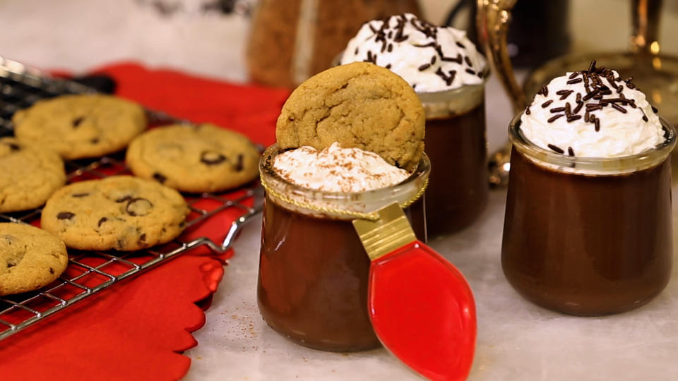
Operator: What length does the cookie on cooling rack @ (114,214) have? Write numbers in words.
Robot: seventy-two millimetres
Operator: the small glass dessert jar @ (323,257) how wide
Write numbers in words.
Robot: sixty-nine millimetres
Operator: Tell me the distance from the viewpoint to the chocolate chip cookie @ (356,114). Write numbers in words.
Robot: five hundred fifty-six millimetres
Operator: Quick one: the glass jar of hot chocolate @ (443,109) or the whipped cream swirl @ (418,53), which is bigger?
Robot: the glass jar of hot chocolate
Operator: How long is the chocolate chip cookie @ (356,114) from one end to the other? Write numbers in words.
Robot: sixty-two millimetres
